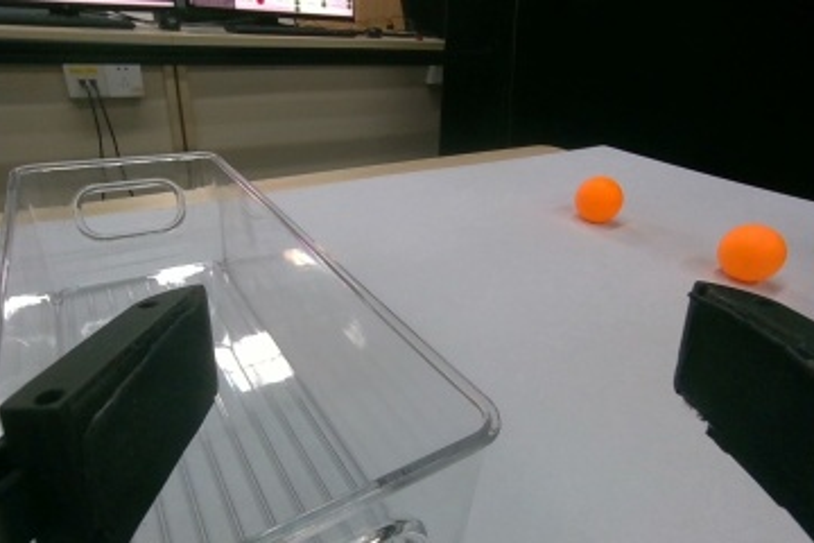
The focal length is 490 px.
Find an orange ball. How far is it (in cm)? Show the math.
Location: (754, 252)
Edges: (751, 225), (751, 281)
Size in pixels = 281 − 225 = 56 px
Physical size ≈ 3.9 cm
Depth = focal length × physical size ÷ size in pixels = 490 × 3.9 ÷ 56 = 34.1 cm
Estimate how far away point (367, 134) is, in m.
1.763
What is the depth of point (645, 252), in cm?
38.4
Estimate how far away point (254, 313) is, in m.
0.272
